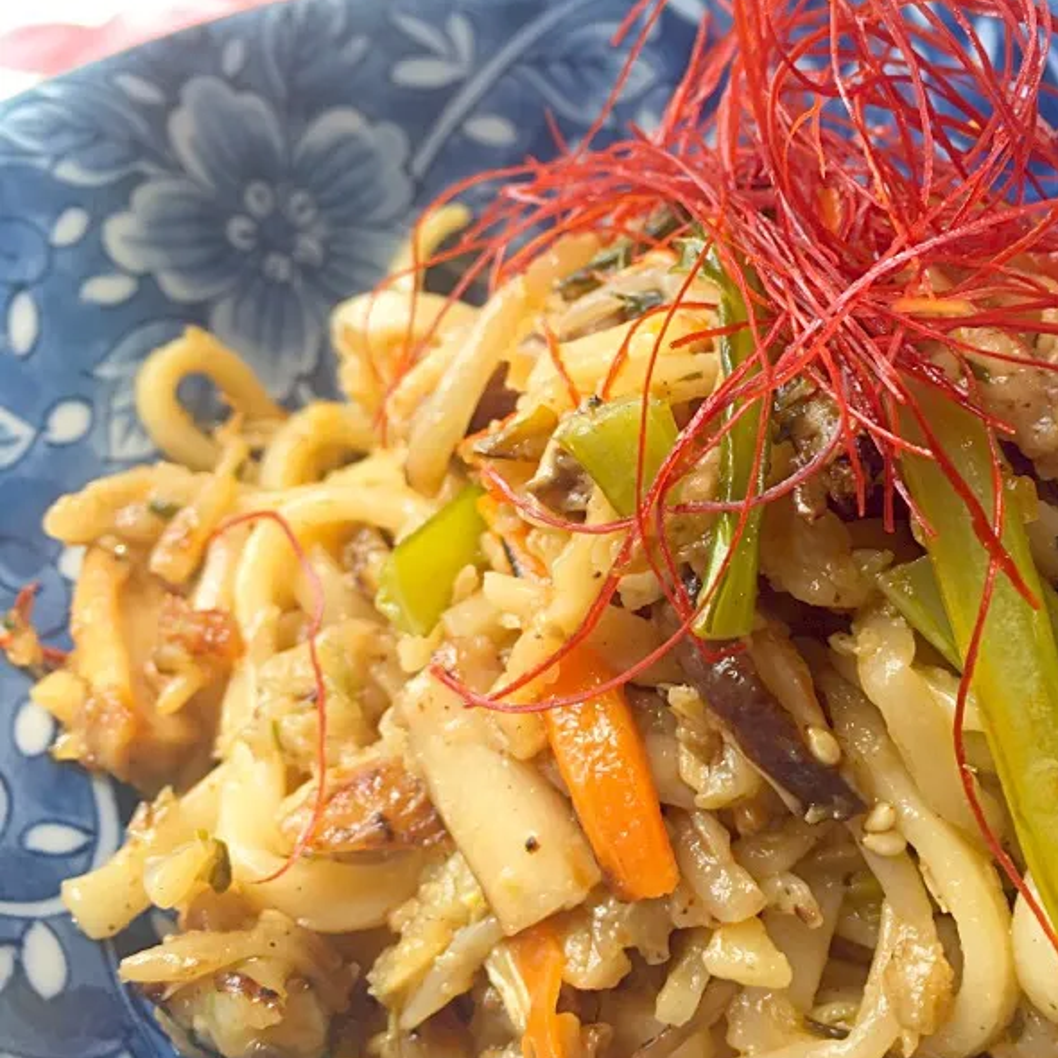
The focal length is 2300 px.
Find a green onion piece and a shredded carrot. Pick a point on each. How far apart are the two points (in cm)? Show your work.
Green onion piece: at (1048, 773), depth ≈ 18.3 cm
Shredded carrot: at (610, 779), depth ≈ 19.3 cm
Difference across the image ≈ 3.5 cm
Depth difference = 19.3 - 18.3 = 1.0 cm
Straight-line distance = √(difference across the image² + depth difference²) = √(3.5² + 1.0²) = 3.6 cm
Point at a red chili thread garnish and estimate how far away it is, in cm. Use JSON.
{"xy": [316, 673], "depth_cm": 21.7}
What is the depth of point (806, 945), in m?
0.20
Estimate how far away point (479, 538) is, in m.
0.21
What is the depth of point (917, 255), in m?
0.20
